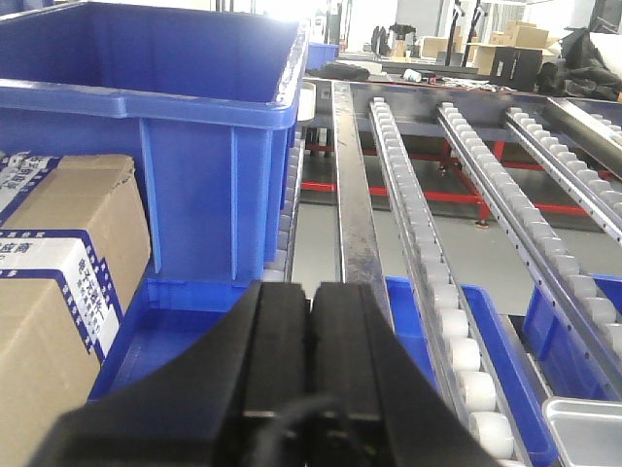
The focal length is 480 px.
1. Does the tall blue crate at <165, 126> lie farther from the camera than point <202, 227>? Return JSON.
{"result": false}
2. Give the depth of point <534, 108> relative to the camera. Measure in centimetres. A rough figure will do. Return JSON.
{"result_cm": 87}
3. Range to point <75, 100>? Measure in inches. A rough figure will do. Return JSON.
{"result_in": 12}
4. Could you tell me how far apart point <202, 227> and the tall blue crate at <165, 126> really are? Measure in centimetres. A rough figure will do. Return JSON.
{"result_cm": 9}
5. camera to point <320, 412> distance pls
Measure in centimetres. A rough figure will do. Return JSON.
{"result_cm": 8}
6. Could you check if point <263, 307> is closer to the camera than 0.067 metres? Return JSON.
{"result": false}
